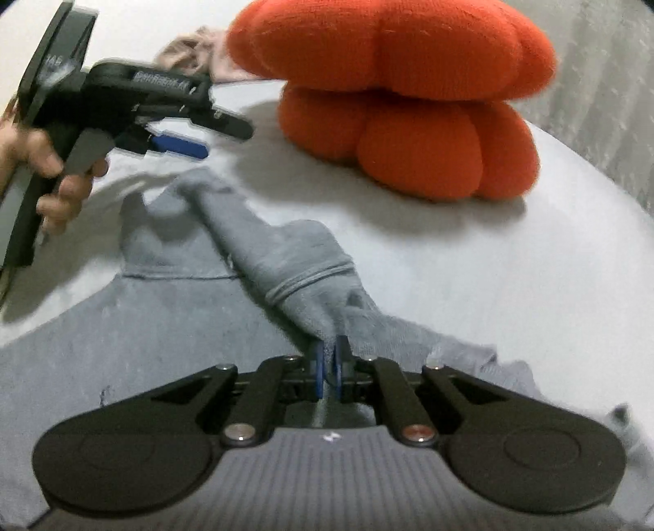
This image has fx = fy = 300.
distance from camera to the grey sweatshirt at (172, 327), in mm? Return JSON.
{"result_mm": 138}
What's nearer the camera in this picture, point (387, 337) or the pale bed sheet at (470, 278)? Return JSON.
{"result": "point (387, 337)"}
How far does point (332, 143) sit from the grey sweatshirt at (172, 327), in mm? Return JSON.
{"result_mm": 202}
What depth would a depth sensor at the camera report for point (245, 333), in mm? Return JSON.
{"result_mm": 142}
